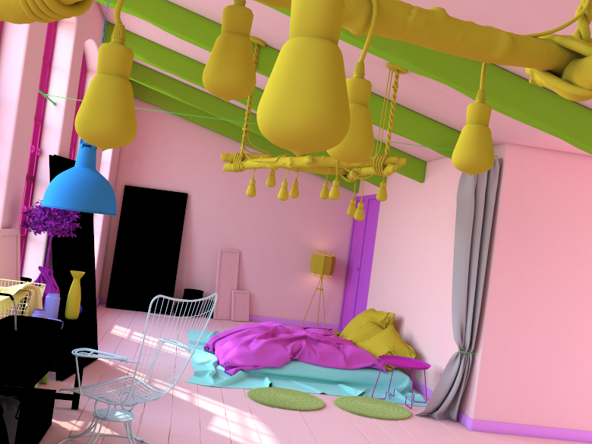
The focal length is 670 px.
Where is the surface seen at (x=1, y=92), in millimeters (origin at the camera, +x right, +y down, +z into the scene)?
(-2249, -990, 5042)

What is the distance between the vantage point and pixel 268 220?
12.6 metres

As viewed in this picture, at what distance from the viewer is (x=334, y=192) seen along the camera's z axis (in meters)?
5.99

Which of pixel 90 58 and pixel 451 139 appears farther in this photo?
pixel 90 58

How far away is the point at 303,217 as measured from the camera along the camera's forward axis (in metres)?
12.7

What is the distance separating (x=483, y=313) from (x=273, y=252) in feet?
20.2

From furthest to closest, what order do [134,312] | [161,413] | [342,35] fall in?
[134,312] → [161,413] → [342,35]

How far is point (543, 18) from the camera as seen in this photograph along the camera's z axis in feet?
13.6

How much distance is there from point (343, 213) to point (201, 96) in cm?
378

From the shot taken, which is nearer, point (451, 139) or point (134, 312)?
point (451, 139)

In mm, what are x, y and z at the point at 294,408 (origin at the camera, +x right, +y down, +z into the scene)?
(-13, 1845, 6676)

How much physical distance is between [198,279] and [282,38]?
6.80 m

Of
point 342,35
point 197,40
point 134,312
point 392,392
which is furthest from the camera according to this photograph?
point 134,312

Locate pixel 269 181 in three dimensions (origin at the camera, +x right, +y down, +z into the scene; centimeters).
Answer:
(-27, -41, 681)

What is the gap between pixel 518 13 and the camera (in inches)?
165

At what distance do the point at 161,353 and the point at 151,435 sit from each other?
128 inches

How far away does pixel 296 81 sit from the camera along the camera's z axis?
690 mm

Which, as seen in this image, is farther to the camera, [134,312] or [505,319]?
[134,312]

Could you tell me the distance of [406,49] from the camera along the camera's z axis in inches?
197

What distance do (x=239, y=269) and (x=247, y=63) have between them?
11.4 metres

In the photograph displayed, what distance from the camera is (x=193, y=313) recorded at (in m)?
12.0

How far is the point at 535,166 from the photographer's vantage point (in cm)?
698

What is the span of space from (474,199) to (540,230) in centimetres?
73
